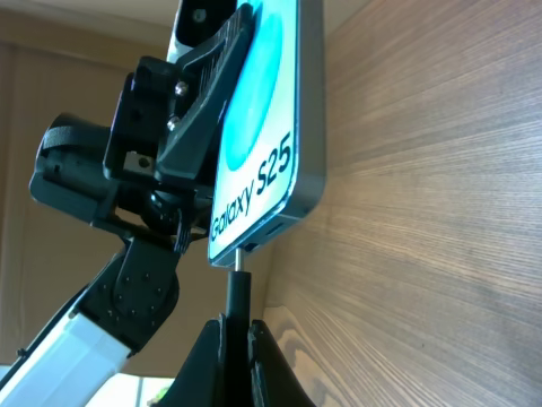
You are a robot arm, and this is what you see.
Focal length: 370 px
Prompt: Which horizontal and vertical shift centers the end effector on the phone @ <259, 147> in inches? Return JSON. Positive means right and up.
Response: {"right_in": 0.2, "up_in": 1.7}

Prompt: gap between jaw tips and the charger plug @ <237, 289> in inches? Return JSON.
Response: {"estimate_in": 0.5}

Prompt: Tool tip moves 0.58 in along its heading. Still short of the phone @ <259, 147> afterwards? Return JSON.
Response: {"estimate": true}

